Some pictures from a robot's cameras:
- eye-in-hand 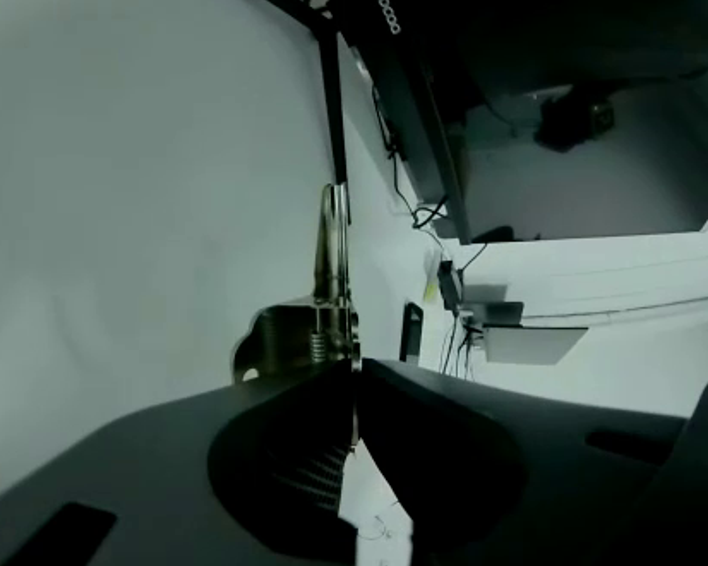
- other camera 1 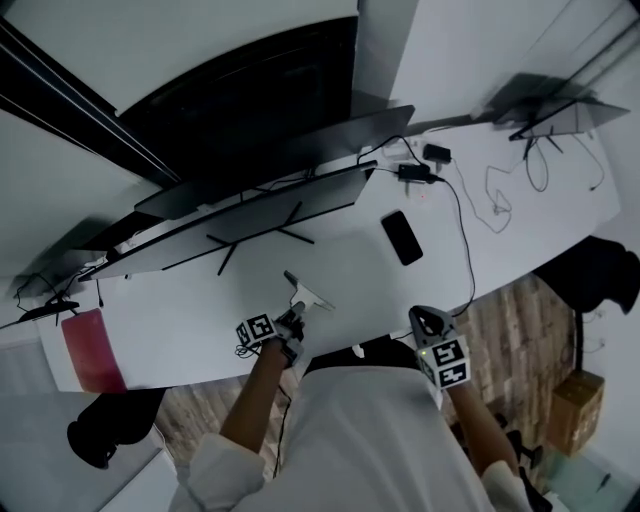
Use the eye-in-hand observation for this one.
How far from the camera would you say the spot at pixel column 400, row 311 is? 0.421 m or so.
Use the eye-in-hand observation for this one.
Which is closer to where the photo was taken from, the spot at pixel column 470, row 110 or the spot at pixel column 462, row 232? The nearer one is the spot at pixel column 470, row 110.
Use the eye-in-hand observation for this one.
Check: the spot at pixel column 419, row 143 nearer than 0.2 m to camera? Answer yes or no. no
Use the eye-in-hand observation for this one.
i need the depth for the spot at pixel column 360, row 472 Maybe 0.318 m.
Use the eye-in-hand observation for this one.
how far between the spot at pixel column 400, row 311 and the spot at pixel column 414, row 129 My estimate is 0.296 m.
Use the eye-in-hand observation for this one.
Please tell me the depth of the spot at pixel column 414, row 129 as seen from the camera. It's about 0.361 m away.
